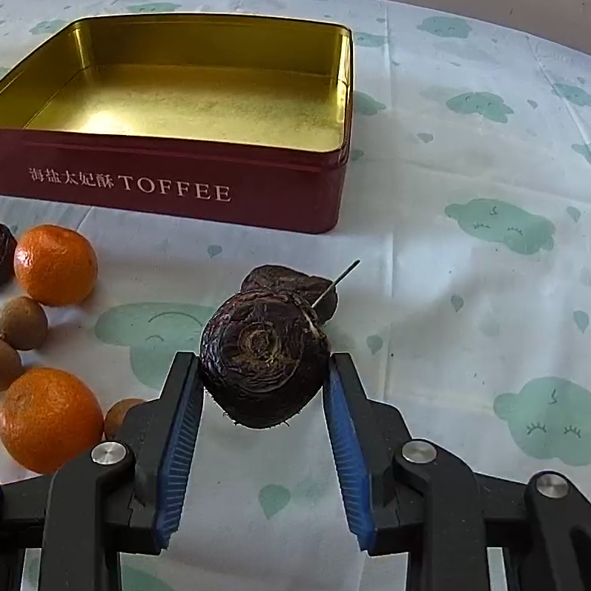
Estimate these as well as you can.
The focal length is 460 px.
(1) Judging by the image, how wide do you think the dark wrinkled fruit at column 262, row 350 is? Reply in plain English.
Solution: A grasp on the dark wrinkled fruit at column 262, row 350 requires a jaw opening of about 3.2 cm.
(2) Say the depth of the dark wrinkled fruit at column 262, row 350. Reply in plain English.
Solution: From where the picture was taken, the dark wrinkled fruit at column 262, row 350 is about 11.2 cm away.
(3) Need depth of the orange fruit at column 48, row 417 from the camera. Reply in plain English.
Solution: By my estimate, the orange fruit at column 48, row 417 is 13.8 cm from the camera.
